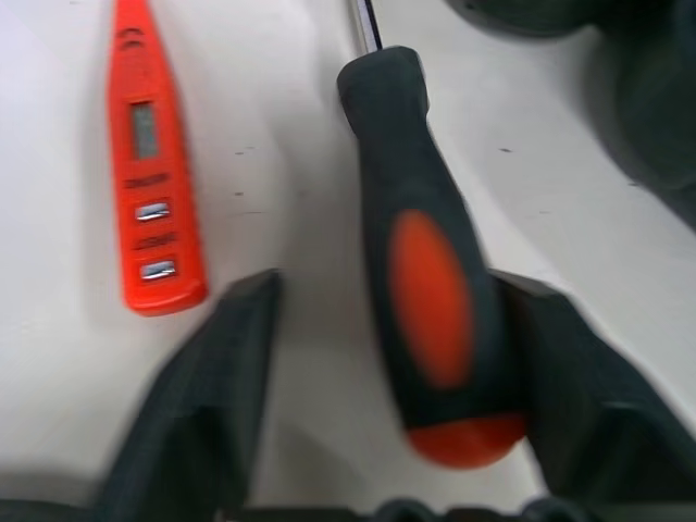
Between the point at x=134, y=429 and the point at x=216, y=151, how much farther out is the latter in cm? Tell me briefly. It's 4.9 cm farther away.
